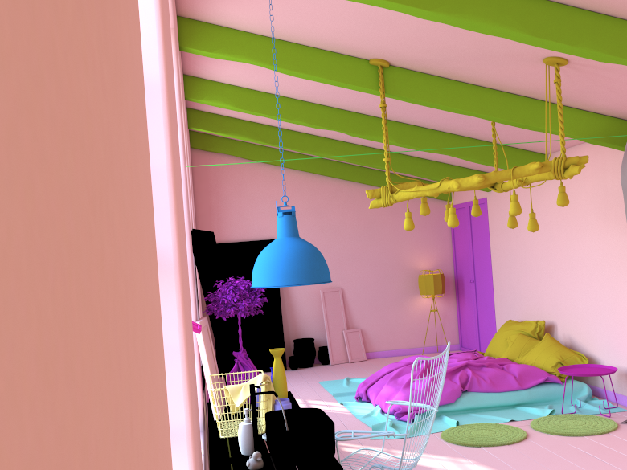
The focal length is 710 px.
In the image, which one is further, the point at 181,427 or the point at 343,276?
the point at 343,276

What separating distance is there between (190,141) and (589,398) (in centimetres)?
732

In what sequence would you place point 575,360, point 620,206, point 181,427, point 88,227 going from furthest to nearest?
point 575,360
point 620,206
point 181,427
point 88,227

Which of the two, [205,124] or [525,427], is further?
[205,124]

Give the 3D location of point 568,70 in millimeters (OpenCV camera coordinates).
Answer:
(2141, -1381, 6073)

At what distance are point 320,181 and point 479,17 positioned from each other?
304 inches

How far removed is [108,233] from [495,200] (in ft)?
34.9

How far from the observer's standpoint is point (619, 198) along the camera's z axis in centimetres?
764

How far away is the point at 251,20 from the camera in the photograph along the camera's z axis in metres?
6.27

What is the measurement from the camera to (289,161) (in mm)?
12219

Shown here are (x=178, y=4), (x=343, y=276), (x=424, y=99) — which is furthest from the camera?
(x=343, y=276)

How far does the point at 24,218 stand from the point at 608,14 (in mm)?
5280

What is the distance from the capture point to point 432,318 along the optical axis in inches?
497

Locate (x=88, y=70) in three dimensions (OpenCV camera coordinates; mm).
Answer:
(-166, -122, 529)

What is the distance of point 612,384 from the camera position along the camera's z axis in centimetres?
796

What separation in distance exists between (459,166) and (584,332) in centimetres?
338

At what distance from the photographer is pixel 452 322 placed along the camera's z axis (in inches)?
499

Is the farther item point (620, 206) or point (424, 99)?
point (620, 206)

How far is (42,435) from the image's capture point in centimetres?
30

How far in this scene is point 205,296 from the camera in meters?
6.44

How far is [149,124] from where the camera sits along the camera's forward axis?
2386 mm

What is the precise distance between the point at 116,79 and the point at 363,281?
38.8 feet

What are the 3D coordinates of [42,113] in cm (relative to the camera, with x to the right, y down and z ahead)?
(-13, -6, 35)
